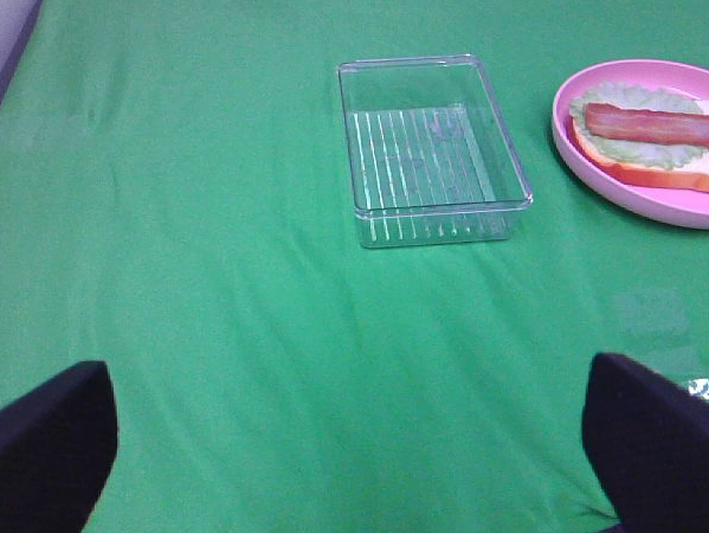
The camera's distance to the surface at (4,288) comes out to 17 inches.
The camera's distance to the surface at (212,26) comes out to 26 inches.
The camera's distance to the surface at (176,353) comes out to 16 inches.
The camera's distance to the surface at (675,254) comes out to 18 inches.
